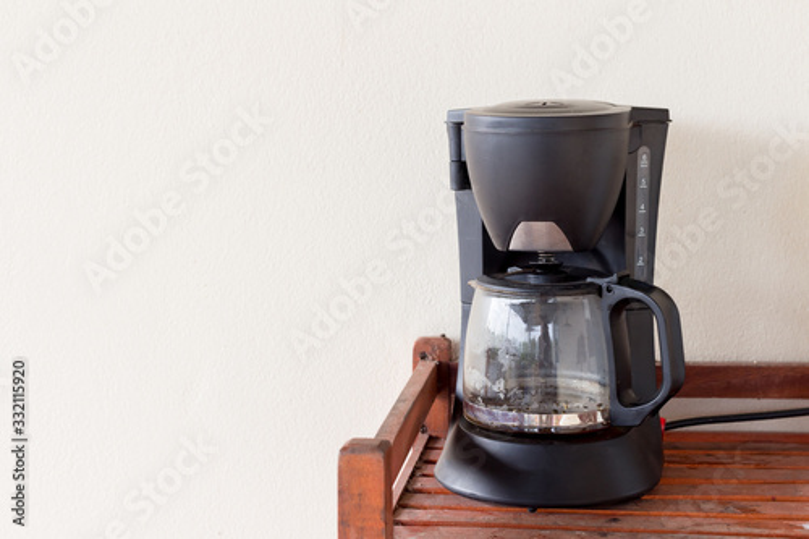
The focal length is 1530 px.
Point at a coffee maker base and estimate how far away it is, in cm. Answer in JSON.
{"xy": [552, 465], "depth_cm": 105.3}
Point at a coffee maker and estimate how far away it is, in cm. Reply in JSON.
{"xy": [559, 305], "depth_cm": 108.7}
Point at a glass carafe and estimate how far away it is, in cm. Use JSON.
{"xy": [550, 356], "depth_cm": 109.9}
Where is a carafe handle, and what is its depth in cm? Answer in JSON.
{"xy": [665, 340], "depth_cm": 103.3}
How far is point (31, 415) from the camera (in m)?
1.33
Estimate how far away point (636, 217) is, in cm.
111.8
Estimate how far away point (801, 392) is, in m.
1.23
